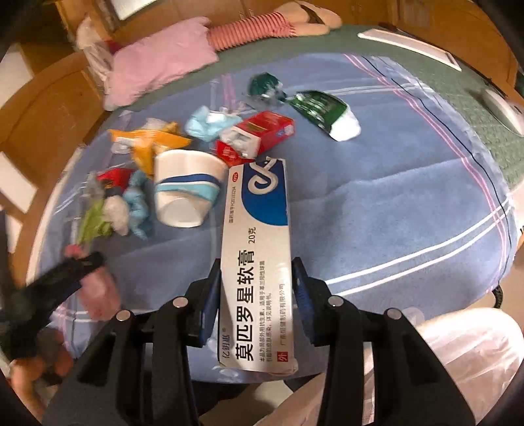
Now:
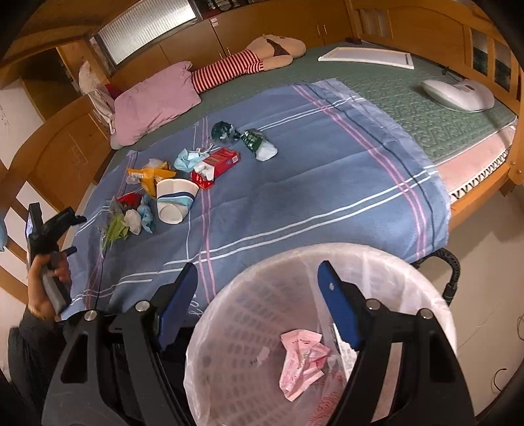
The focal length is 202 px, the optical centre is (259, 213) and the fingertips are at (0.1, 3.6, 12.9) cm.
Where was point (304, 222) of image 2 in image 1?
[414, 256]
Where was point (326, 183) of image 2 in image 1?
[434, 195]
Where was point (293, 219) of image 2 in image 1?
[402, 249]
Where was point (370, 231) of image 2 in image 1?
[473, 271]
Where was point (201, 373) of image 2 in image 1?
out of view
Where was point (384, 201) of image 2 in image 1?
[483, 233]
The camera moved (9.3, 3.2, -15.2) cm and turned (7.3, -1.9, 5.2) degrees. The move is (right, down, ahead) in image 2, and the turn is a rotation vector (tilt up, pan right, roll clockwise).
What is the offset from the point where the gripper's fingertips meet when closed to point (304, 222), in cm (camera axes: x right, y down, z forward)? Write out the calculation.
In image 1: (414, 256)
Lens distortion: too large to triangulate
Depth ≈ 28.6 cm
Right of the camera = (x - centre x) * depth / focal length = (304 - 259) * 28.6 / 202 = 6.4 cm
Down from the camera = (y - centre y) * depth / focal length = (222 - 213) * 28.6 / 202 = 1.3 cm
From the fingertips = (right, down, depth) - fingertips = (6.4, 1.3, 28.6) - (0.1, 3.6, 12.9) = (6.3, -2.3, 15.7) cm
Is that point where the fingertips would close? no
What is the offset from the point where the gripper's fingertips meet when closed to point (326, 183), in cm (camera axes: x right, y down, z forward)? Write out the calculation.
In image 1: (434, 195)
Lens distortion: too large to triangulate
Depth ≈ 31.3 cm
Right of the camera ≈ 10.9 cm
Down from the camera ≈ -4.9 cm
From the fingertips = (right, down, depth) - fingertips = (10.9, -4.9, 31.3) - (0.1, 3.6, 12.9) = (10.8, -8.5, 18.4) cm
Is that point where the fingertips would close? no
